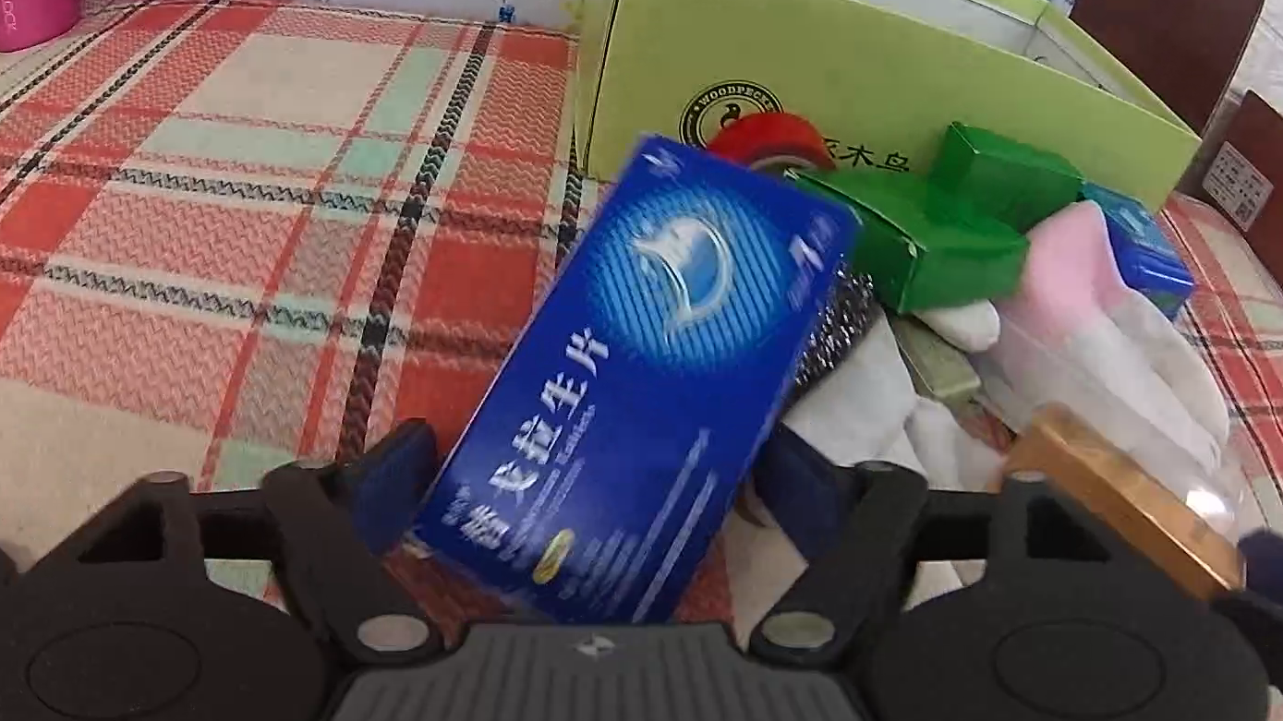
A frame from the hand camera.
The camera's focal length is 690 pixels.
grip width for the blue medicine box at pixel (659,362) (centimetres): 5.5
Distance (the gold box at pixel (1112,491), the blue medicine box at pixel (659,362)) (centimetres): 11.7
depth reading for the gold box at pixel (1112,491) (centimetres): 12.2
